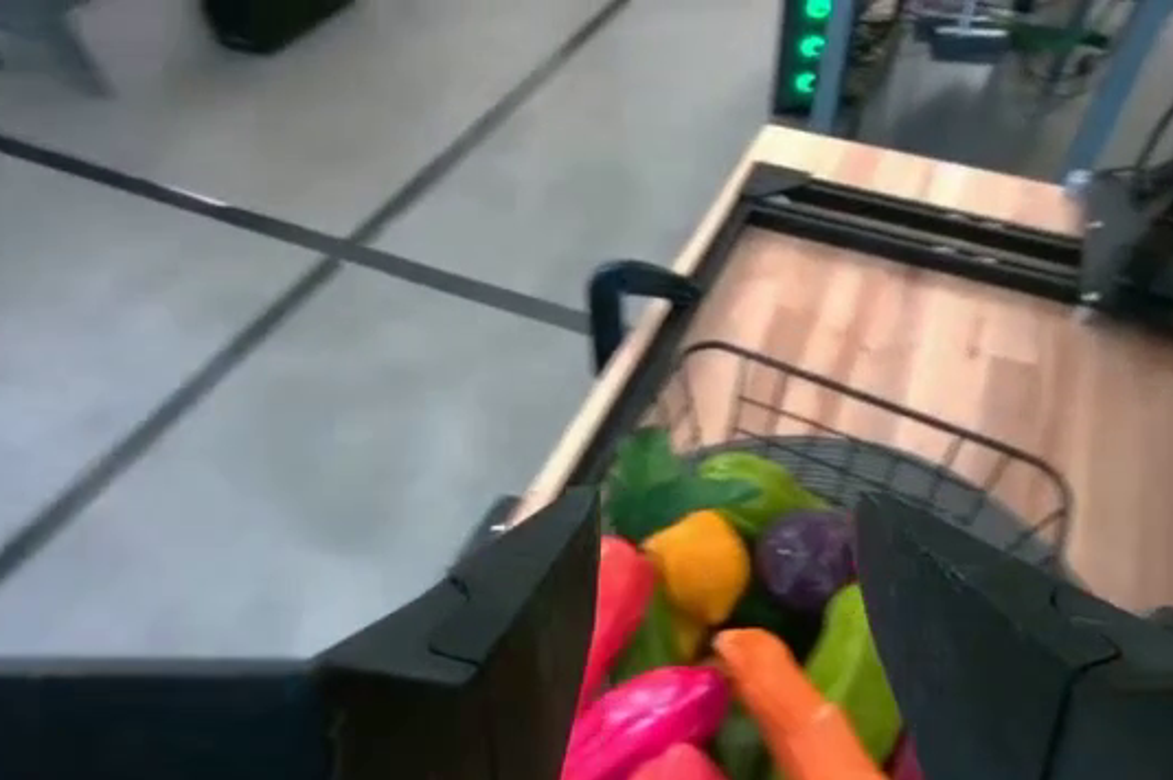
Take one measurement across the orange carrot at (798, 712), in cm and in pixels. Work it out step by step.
Actual size ≈ 2.7 cm
Endpoints: (763, 737), (821, 697)
Apparent size = √((821 - 763)² + (737 - 697)²) = 70 px
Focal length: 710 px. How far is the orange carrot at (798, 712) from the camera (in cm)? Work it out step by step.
Distance from the camera = focal length · actual size / apparent size = 710 · 2.7 / 70 = 27.4 cm
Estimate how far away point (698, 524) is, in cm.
39.0
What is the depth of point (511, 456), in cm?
151.4
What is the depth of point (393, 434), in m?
1.550
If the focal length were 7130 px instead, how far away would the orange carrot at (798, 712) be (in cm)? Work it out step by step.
Distance from the camera = focal length · actual size / apparent size = 7130 · 2.7 / 70 = 275.0 cm
